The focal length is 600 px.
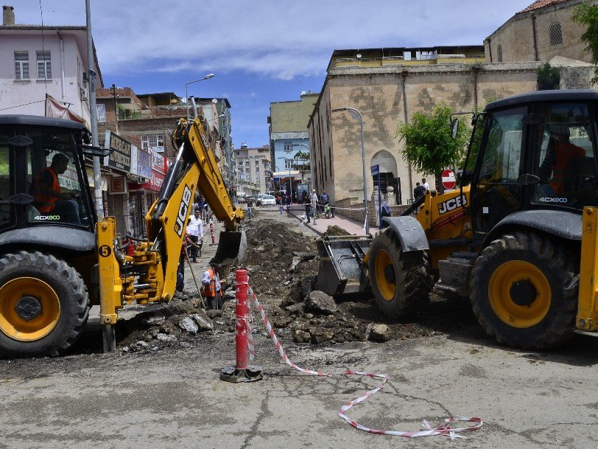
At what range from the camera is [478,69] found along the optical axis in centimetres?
4278

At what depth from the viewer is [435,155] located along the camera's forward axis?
95.7 ft

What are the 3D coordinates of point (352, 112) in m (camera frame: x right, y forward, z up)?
(3.61, 40.99, 7.58)

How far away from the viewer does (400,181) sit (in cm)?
4265

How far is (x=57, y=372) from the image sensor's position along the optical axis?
6182 mm

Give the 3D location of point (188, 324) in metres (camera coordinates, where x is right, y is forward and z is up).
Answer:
(-1.42, 7.69, -1.28)

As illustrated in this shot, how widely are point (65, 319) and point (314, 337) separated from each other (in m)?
2.83

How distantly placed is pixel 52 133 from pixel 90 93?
465 inches

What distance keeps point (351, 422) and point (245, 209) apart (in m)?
46.6

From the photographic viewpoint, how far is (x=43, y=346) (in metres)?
6.60

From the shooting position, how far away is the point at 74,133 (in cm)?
729

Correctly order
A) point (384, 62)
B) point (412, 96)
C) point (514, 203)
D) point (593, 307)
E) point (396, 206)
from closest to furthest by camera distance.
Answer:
point (593, 307)
point (514, 203)
point (396, 206)
point (412, 96)
point (384, 62)

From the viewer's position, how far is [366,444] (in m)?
4.14

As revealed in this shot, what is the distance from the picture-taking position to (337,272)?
356 inches

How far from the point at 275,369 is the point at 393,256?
8.68 ft

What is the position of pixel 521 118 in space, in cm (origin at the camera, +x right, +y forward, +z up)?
(252, 689, 120)

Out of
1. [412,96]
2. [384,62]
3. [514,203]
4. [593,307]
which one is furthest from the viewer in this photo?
[384,62]

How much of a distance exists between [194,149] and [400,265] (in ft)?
10.4

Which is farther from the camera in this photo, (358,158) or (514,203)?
(358,158)

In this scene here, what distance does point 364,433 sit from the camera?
4.35 metres

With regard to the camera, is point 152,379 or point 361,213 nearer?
point 152,379

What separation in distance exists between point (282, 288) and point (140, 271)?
14.4 ft

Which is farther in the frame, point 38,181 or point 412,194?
point 412,194
